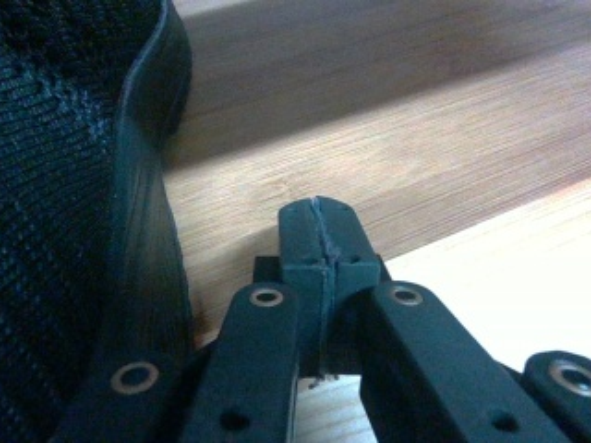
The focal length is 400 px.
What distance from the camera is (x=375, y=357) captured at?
0.070 metres

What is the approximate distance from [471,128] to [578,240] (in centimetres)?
5.1

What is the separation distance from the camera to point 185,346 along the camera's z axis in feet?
0.282

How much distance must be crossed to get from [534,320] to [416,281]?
0.107 ft

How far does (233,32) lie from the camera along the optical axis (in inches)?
7.23

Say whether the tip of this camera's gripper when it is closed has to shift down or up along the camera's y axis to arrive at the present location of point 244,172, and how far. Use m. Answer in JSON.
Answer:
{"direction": "up", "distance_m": 0.024}

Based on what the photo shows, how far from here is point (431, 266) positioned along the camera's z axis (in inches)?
4.67

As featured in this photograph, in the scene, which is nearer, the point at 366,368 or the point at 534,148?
the point at 366,368

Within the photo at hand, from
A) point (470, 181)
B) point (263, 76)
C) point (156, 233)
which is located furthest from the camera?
point (263, 76)

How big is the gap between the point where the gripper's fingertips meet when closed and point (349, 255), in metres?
0.036

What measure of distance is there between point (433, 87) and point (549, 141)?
0.046 metres

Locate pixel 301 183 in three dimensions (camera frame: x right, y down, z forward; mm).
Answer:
(2, -13, 134)

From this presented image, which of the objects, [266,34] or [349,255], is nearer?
[349,255]

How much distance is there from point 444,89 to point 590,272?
3.23 inches

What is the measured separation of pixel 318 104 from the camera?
15.6 centimetres

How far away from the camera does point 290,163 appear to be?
0.139 metres

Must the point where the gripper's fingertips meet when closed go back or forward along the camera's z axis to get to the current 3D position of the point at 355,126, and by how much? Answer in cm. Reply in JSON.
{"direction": "forward", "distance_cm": 3.5}

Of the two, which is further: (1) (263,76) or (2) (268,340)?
(1) (263,76)

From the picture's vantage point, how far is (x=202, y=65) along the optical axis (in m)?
0.170

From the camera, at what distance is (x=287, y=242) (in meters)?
0.083

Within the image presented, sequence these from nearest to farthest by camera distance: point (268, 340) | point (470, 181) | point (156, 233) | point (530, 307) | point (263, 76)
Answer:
point (268, 340), point (156, 233), point (530, 307), point (470, 181), point (263, 76)

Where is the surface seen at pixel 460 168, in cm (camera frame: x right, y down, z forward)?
(5.5, -1.8, 13.7)

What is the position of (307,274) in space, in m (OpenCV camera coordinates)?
(0.002, 0.010, 0.076)

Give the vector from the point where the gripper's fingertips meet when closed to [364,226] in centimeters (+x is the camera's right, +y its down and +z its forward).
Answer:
(1.7, -0.6, 1.1)

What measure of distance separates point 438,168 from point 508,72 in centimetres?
6.3

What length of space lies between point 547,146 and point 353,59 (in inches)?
3.18

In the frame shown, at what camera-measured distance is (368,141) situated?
145mm
